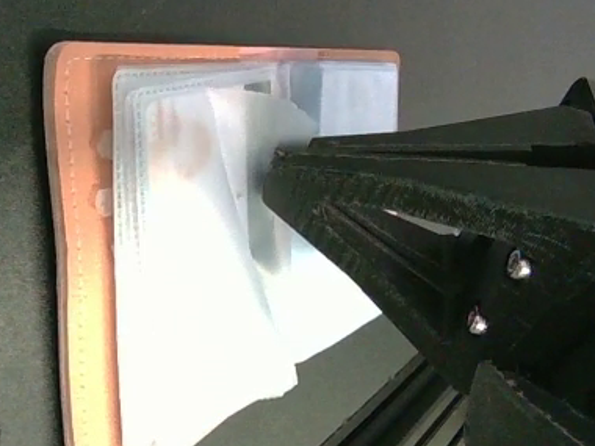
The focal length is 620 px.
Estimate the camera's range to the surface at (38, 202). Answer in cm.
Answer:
Approx. 12.1 cm.
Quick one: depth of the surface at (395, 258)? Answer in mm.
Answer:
Approx. 169 mm.
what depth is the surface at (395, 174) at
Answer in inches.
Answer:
Approx. 5.7 in.
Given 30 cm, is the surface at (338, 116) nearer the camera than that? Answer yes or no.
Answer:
Yes.
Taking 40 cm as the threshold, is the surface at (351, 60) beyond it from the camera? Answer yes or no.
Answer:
No.
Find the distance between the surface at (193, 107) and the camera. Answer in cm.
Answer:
Approx. 14.2 cm.
